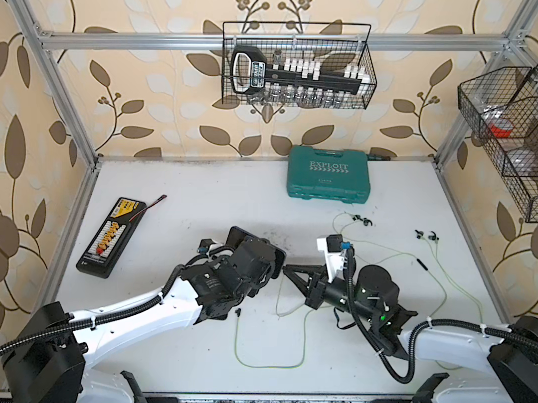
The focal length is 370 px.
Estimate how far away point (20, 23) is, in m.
0.889
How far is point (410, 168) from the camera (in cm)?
121.0
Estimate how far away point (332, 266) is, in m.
0.733
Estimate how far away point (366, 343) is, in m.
0.654
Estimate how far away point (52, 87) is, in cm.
102.7
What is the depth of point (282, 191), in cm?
114.9
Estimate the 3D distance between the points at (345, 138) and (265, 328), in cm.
66.3
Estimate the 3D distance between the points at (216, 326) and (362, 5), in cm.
84.7
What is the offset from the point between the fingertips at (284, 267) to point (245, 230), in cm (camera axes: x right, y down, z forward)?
-8.6, -7.7, 3.7
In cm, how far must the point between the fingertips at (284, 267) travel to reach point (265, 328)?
18.2
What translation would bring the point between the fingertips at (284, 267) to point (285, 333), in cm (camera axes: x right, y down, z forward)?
1.0, 17.1, 7.2
